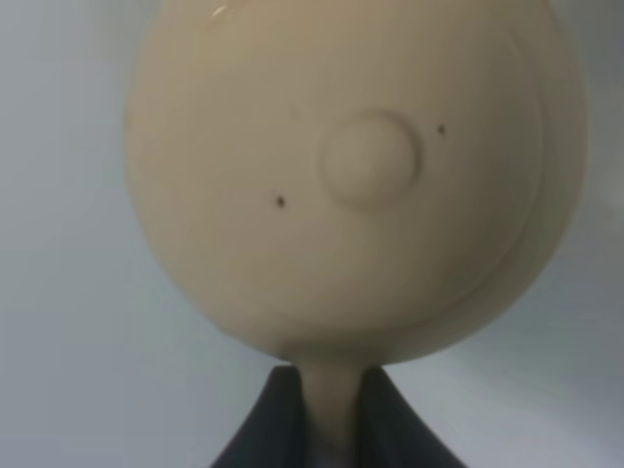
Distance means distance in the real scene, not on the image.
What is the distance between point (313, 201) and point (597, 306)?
0.372ft

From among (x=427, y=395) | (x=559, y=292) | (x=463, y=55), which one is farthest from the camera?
(x=427, y=395)

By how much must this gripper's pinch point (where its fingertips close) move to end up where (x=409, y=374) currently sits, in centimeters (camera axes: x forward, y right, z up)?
(11.7, 3.4, -2.5)

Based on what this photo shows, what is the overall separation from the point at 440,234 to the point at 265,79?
0.122ft

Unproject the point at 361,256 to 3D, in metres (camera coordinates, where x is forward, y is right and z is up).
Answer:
(0.097, 0.007, -0.003)

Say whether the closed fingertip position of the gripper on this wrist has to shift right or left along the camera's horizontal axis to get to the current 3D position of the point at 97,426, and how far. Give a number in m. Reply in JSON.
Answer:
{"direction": "left", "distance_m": 0.108}

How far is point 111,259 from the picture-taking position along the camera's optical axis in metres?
0.262

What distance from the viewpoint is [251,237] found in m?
0.099

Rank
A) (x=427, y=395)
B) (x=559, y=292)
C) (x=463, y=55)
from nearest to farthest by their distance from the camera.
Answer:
(x=463, y=55)
(x=559, y=292)
(x=427, y=395)

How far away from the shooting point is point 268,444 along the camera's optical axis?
0.292 ft

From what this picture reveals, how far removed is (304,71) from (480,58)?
0.027 metres

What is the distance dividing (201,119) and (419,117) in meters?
0.035

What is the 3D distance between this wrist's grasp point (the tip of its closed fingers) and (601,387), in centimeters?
9.9

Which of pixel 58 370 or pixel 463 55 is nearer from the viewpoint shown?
pixel 463 55

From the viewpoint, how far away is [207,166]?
0.097 metres

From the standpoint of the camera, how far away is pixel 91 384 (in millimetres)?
278

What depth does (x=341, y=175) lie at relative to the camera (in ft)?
0.305

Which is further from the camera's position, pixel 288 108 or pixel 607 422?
pixel 607 422

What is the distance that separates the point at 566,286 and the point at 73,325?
20.8 cm

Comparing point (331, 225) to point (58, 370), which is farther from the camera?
point (58, 370)

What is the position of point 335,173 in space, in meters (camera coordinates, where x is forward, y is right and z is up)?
(0.093, 0.003, 0.010)

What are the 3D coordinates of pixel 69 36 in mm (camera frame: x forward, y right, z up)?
(235, -97, 79)

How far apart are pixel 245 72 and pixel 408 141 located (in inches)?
1.09

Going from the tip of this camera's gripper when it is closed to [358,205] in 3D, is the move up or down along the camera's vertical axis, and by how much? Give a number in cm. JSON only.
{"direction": "up", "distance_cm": 3.5}

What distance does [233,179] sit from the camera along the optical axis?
0.097 metres

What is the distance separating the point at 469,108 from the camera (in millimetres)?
92

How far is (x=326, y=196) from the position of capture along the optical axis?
0.094 metres
